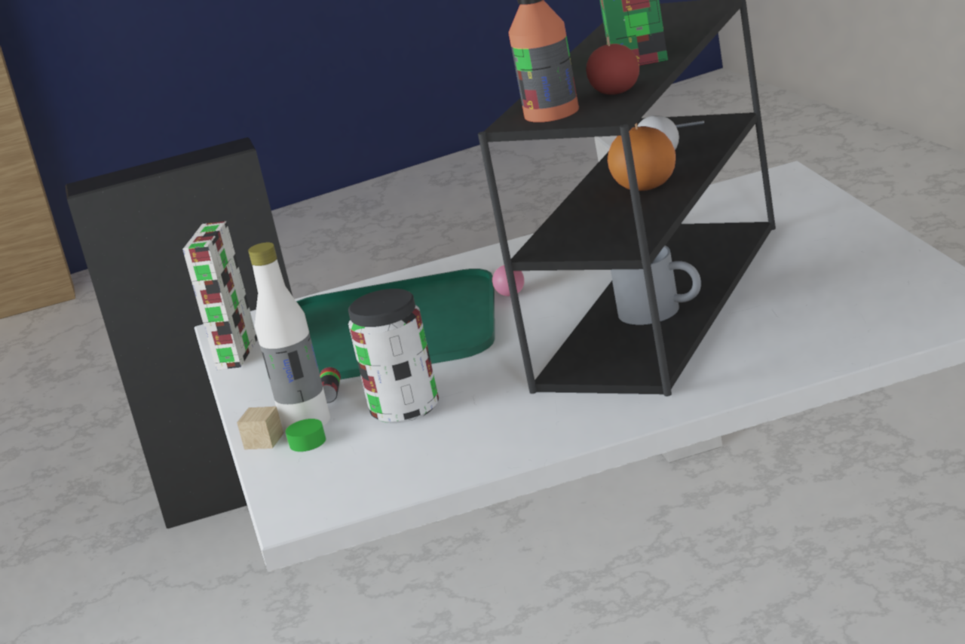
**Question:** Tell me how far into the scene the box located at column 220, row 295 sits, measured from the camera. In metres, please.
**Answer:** I'd say 2.29 m.

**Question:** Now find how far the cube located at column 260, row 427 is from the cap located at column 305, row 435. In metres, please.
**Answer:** Close to 0.06 m.

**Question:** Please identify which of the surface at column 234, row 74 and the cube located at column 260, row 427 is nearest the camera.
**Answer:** The cube located at column 260, row 427 is closest.

